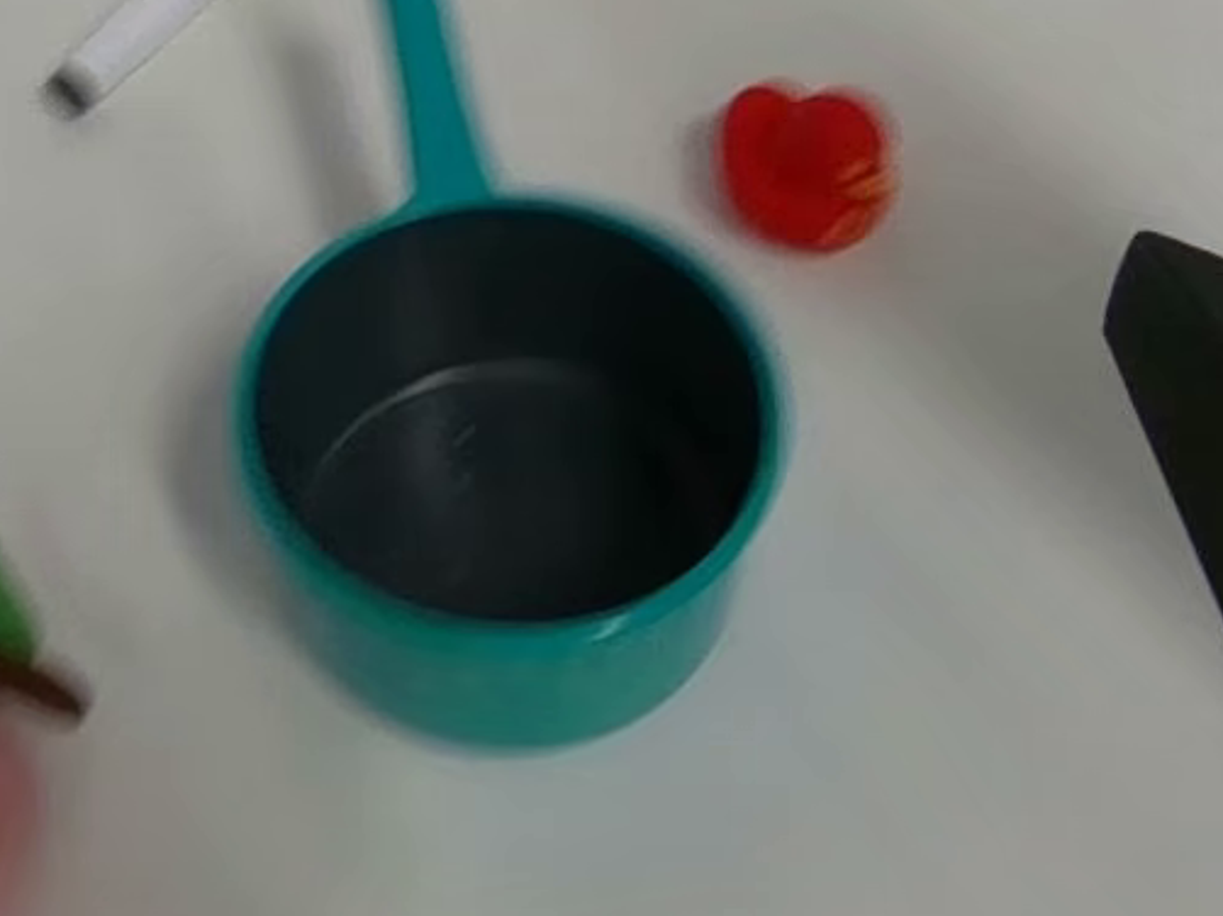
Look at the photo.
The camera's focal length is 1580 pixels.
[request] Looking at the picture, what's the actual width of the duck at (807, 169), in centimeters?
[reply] About 4.7 cm, judging by the image.
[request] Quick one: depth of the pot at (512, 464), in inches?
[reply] It's 14.8 in away.
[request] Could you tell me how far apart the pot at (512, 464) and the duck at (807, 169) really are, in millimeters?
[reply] About 107 mm.
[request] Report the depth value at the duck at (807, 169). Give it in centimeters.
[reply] The depth is 39.6 cm.
